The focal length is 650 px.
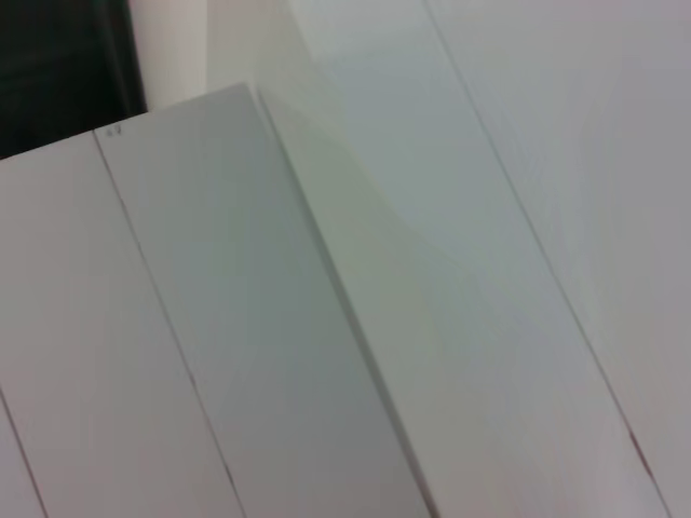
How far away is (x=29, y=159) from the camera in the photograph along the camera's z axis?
1.22 m
